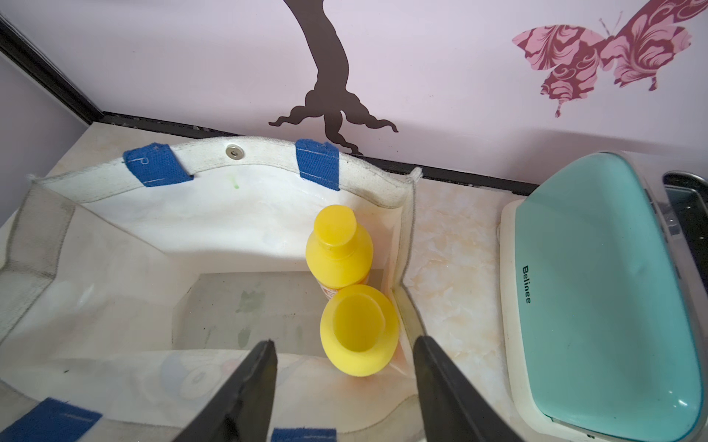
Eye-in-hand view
### The bag seen at (151, 275), left or right of the fingertips, and how much? A rough figure will do.
Looks like 23 cm to the left.

### In this image, is the yellow cap seen at (360, 319) less than 3 cm from the tips of the fingers? True or false?
False.

### How far forward along the approach axis does the bag seen at (151, 275) sit relative to the gripper's fingertips? A rough figure will do.
Estimated 16 cm.

### how much further does the gripper need to advance to be level with the tall orange plastic dish-soap bottle seen at (340, 246)
A rough figure will do.
7 cm.

